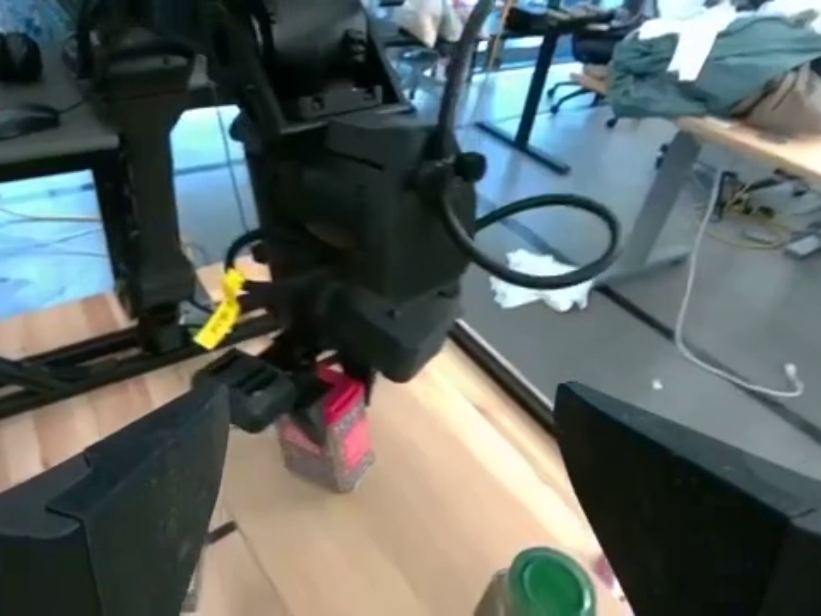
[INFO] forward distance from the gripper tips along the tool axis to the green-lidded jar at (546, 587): 11.7 centimetres
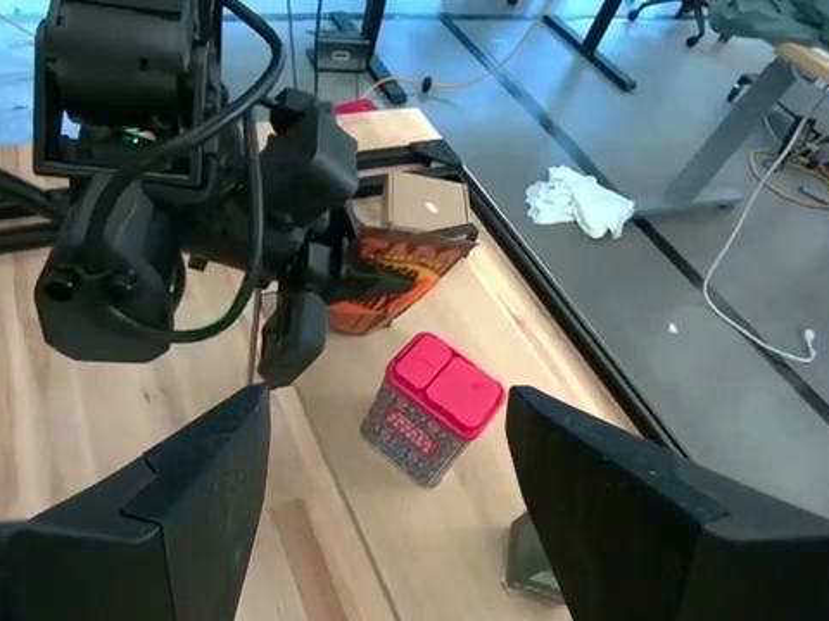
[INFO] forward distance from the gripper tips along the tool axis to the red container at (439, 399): 18.5 centimetres
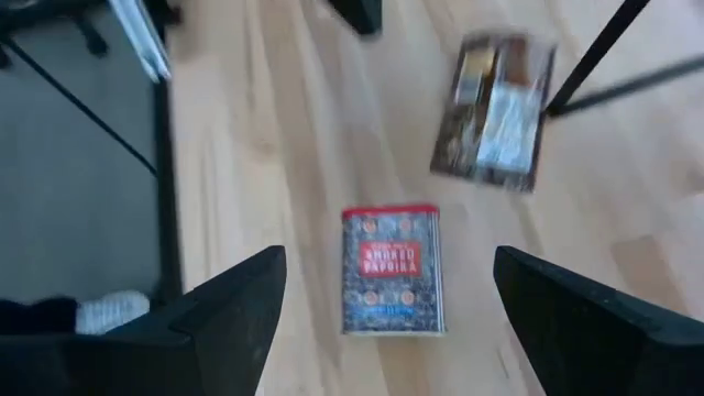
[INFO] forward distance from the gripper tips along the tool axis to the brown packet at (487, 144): 18.2 centimetres
